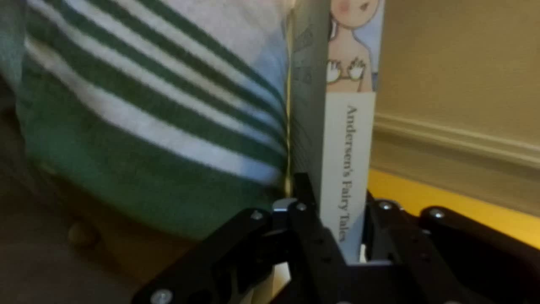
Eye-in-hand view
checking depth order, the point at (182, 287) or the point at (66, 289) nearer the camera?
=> the point at (182, 287)
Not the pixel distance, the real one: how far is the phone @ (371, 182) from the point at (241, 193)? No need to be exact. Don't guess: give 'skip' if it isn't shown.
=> skip
